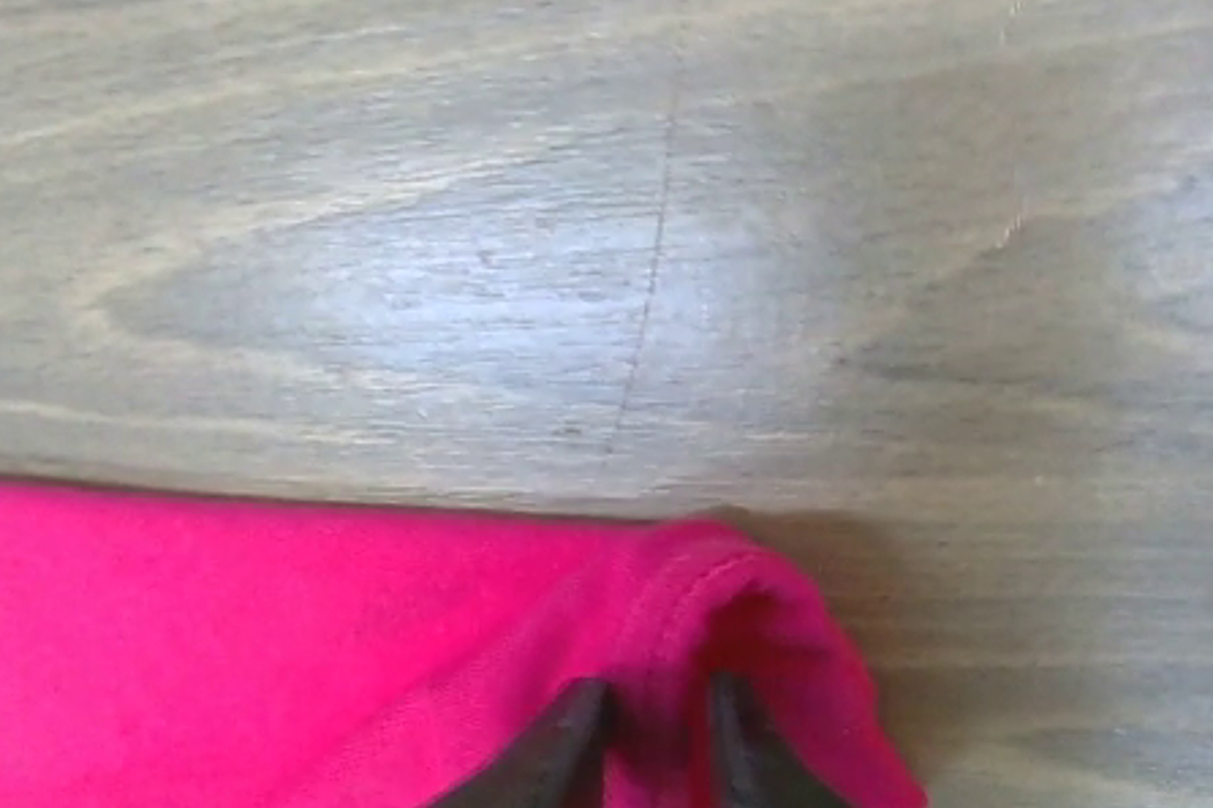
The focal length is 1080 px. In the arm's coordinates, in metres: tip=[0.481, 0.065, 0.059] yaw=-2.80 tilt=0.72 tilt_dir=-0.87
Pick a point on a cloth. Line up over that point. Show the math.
Cloth: pixel (189, 700)
Spot straight below the gripper: (677, 678)
Offset right in the picture ≈ -0.096 m
Offset up in the picture ≈ -0.015 m
Picture right, in the arm's axes = (cos(yaw), sin(yaw)) = (cos(-2.80), sin(-2.80)) = (-0.942, -0.335)
Picture up, in the arm's axes = (-sin(yaw), cos(yaw)) = (0.335, -0.942)
Move = offset right × picture right + offset up × picture up = -0.096 × (-0.942, -0.335) + (-0.015) × (0.335, -0.942) = (0.085, 0.046) m
New position = tip + move = (0.481, 0.065) + (0.085, 0.046) = (0.566, 0.111) m
Length of the move = √(0.085² + 0.046²) = 0.097 m
Lined up already (within 0.02 m)? 0.097 ≥ 0.02, so no
